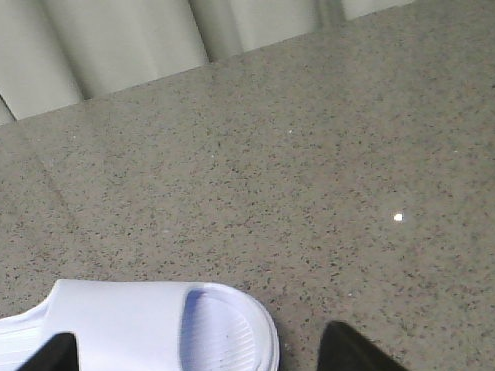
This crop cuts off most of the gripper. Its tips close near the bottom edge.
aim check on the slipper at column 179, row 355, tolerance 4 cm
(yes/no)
No.
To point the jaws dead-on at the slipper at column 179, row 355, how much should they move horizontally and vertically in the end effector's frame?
Left: 0.9 cm, down: 7.6 cm.
